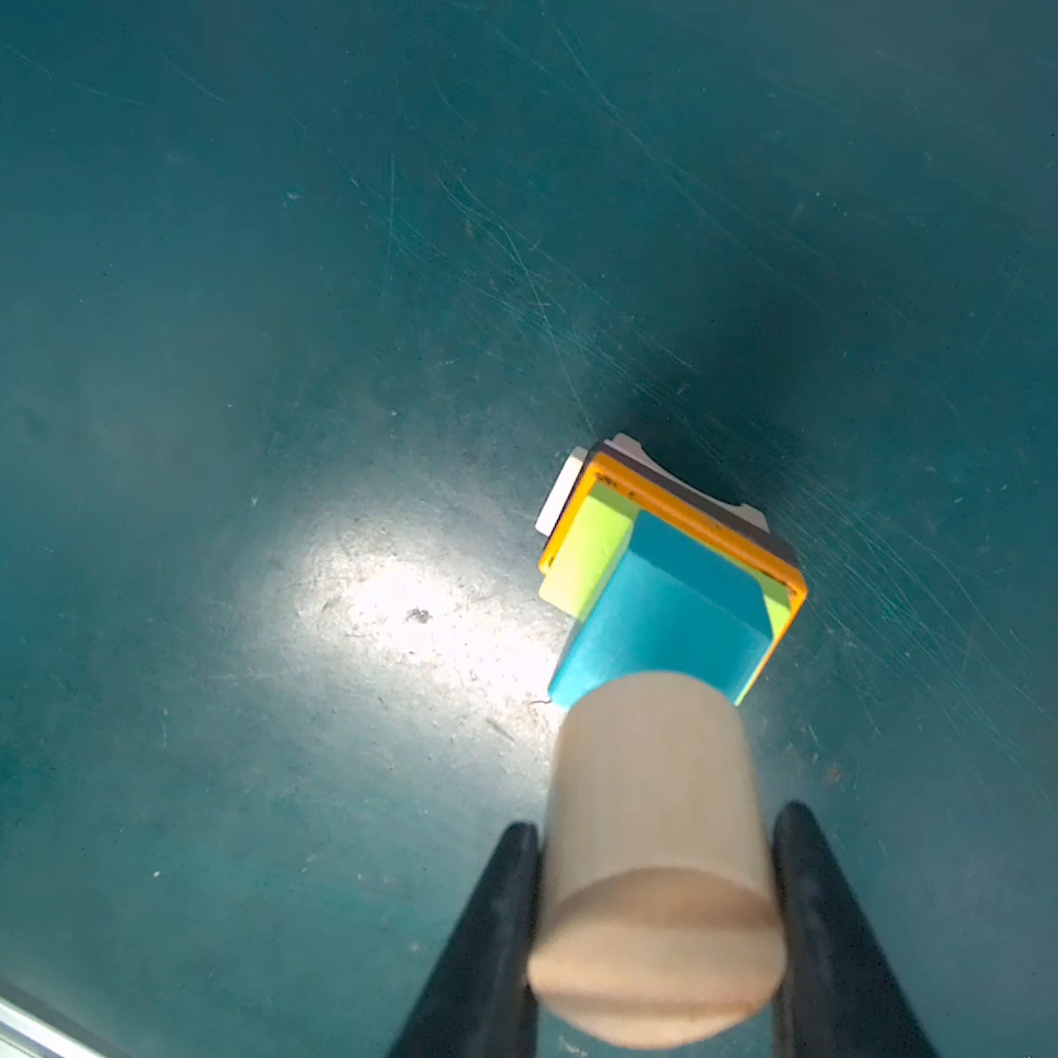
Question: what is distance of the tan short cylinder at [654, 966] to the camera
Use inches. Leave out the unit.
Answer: 2.7

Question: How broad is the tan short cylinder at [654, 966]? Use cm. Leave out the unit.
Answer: 2.3

